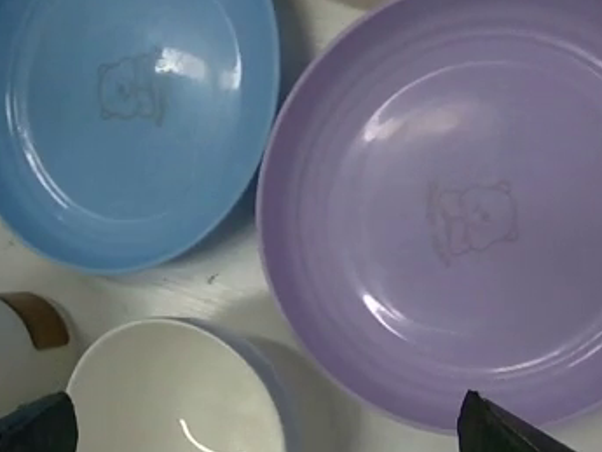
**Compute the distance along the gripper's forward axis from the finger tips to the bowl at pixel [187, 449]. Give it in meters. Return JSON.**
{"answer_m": 0.116}

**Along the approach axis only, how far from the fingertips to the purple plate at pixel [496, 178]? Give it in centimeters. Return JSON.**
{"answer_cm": 17.3}

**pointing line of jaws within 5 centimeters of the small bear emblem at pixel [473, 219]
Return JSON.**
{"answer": false}

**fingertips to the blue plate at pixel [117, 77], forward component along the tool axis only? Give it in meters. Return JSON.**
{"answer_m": 0.267}

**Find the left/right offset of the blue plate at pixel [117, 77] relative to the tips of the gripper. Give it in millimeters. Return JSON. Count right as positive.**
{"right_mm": -91}

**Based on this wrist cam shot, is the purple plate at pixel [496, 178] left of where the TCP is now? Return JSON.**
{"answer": false}

